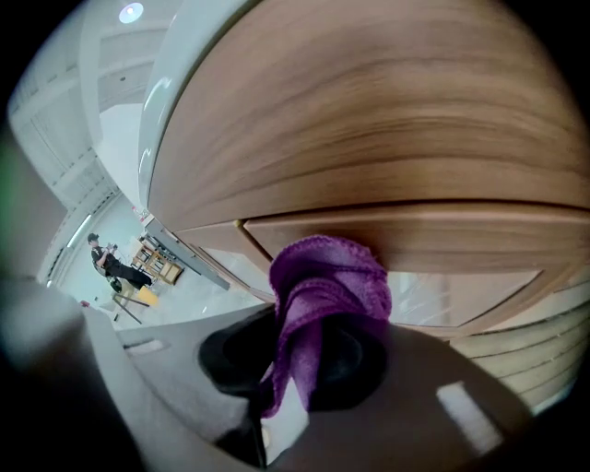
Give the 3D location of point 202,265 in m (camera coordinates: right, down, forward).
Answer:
(-0.686, 0.220, 0.891)

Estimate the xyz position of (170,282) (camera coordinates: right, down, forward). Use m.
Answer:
(-1.820, 0.687, 1.538)

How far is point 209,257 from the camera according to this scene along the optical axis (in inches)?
11.98

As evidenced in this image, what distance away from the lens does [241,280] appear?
13.65 inches

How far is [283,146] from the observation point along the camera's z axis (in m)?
0.060

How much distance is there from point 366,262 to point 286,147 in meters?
0.084

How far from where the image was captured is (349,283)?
0.307ft

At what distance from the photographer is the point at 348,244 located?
0.293ft

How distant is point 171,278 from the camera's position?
155.9cm

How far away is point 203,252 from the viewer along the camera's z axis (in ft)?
0.951

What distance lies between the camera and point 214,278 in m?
0.957

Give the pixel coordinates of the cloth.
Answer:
(329, 288)

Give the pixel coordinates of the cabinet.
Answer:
(369, 138)
